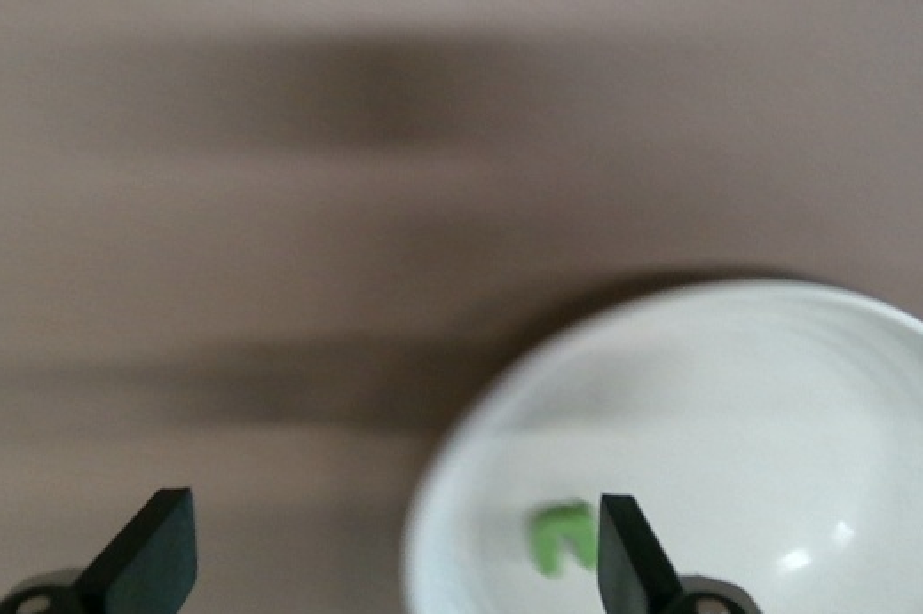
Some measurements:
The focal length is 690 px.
The image puts the beige plate at (870, 414) at a depth of 224 mm.
In the photo, the beige plate at (870, 414) is found to the right of the gripper.
